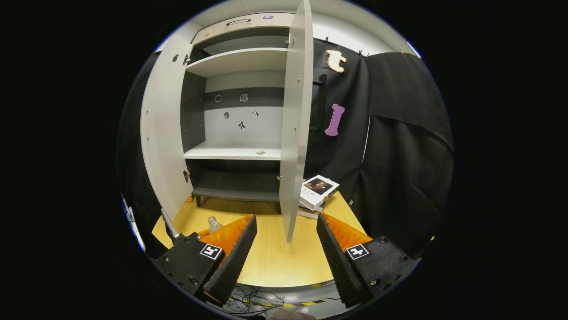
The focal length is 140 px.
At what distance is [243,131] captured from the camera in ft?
2.089

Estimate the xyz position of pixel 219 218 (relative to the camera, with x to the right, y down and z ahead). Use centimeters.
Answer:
(-31.3, 25.8, 55.2)

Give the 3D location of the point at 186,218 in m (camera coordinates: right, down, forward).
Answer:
(-0.497, 0.273, 0.492)

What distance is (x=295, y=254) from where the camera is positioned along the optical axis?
410 mm

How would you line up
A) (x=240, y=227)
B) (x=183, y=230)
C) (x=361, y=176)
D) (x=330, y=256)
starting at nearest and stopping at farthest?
(x=330, y=256), (x=240, y=227), (x=183, y=230), (x=361, y=176)

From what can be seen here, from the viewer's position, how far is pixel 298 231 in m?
0.526

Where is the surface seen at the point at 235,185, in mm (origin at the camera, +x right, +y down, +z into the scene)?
(-223, 77, 583)

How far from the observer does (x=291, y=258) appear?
0.389 m

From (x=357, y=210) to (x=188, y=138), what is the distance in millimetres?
1452

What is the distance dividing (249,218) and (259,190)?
42.9 centimetres

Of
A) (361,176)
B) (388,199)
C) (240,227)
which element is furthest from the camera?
(361,176)

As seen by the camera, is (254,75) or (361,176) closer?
(254,75)

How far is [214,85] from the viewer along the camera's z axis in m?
0.482

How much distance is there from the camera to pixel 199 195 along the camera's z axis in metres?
0.499

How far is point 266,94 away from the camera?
1.788 ft

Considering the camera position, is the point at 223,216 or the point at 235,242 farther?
the point at 223,216

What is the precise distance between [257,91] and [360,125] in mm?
806

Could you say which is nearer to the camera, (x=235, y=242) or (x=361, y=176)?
(x=235, y=242)

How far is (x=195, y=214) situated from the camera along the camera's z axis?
0.536m

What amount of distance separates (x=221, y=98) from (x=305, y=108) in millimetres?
585

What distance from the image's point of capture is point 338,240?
9.0 cm

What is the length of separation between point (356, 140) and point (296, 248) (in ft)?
3.126

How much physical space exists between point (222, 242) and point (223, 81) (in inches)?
29.86
